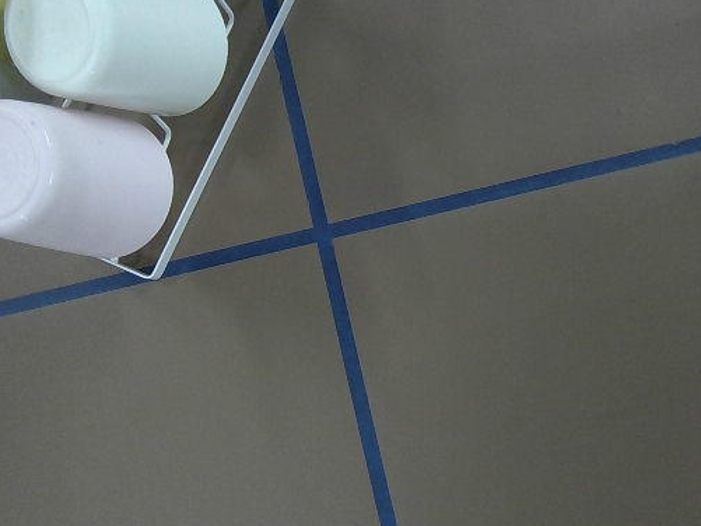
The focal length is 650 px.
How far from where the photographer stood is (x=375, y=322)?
0.417m

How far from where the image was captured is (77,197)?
0.924 ft

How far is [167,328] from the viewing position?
0.425m

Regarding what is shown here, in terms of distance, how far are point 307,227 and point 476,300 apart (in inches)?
4.67

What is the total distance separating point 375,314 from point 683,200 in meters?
0.210

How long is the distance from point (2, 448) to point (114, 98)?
25.8cm

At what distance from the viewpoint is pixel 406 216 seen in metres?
0.421

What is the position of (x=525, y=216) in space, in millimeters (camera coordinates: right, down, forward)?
(113, -30, 415)

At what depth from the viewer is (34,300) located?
1.416 feet

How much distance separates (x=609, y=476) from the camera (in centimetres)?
40.1

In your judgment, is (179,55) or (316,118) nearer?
(179,55)

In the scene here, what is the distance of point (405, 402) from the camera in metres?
0.413

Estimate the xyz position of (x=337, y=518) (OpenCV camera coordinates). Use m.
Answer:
(-0.008, 0.159, 0.410)

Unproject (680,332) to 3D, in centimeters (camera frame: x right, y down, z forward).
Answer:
(20.7, 4.3, 40.4)

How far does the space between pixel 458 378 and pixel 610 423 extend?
9.8 centimetres

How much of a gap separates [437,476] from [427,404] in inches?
1.73

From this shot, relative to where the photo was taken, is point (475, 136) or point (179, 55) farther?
point (475, 136)

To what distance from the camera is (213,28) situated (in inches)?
13.02

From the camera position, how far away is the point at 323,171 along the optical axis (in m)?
0.426

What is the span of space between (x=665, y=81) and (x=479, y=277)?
0.581 ft
